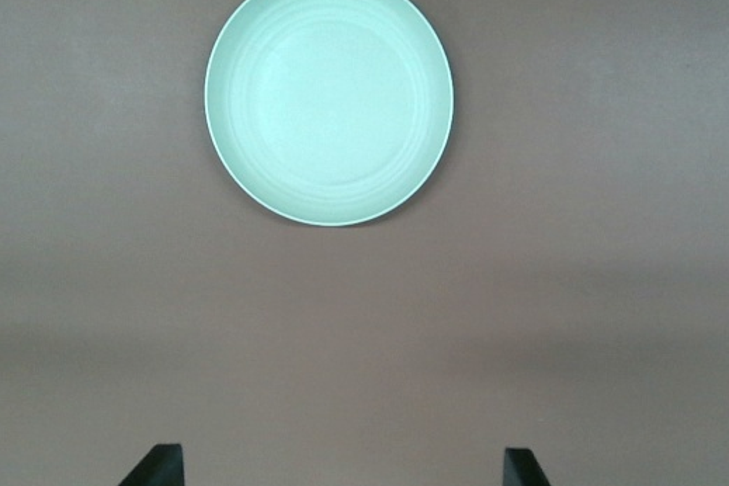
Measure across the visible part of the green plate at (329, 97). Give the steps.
Real size: about 22.6 cm
Opposite edges: (204, 98), (454, 98)
Size in pixels = 454 - 204 = 250 px
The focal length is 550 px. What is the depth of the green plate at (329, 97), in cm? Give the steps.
Distance = focal length * real size / size in pixels = 550 * 22.6 / 250 = 49.7 cm
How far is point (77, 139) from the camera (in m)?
0.524
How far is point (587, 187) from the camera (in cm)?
53.0
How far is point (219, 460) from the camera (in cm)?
58.9
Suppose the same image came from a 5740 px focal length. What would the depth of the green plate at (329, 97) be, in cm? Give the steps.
Distance = focal length * real size / size in pixels = 5740 * 22.6 / 250 = 518.9 cm
